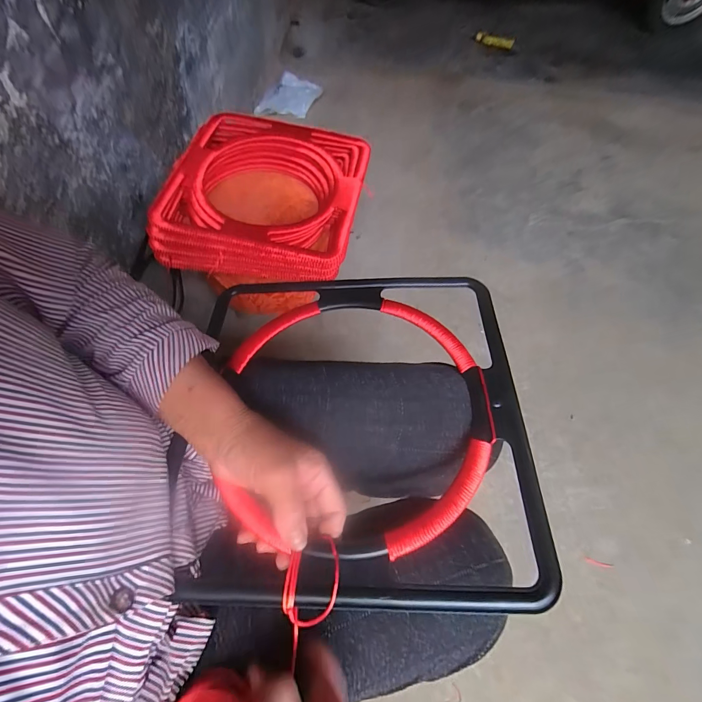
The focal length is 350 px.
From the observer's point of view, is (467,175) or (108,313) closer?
(108,313)

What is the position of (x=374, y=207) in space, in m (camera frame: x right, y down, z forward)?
(0.076, -0.460, 1.125)

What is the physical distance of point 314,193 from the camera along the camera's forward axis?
2.394ft

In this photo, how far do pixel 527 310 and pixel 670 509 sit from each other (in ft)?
1.708

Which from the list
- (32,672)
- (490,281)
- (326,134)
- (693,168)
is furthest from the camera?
(693,168)

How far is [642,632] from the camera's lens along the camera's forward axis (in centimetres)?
61.4

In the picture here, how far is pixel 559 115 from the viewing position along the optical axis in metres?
1.418

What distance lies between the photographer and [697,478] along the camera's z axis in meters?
0.776

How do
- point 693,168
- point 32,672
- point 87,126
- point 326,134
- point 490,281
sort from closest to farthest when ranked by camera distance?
1. point 32,672
2. point 87,126
3. point 326,134
4. point 490,281
5. point 693,168

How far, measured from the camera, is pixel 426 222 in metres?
1.116

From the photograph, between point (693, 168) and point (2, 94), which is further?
point (693, 168)

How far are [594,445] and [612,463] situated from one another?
0.157 ft

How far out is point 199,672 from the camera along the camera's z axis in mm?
257

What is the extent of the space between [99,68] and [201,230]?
0.331m

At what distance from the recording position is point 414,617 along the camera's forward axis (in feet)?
0.962

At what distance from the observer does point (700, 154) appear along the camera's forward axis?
1227 mm

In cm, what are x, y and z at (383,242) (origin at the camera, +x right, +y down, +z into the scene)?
(11.1, -37.4, 120.5)

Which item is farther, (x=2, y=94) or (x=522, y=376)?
(x=522, y=376)

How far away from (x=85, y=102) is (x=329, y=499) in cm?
72.1

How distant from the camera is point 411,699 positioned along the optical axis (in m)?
0.581

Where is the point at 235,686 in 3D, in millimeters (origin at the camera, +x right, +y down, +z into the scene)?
(-82, 239, 249)

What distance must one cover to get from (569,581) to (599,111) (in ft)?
5.658

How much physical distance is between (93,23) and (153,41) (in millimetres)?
172
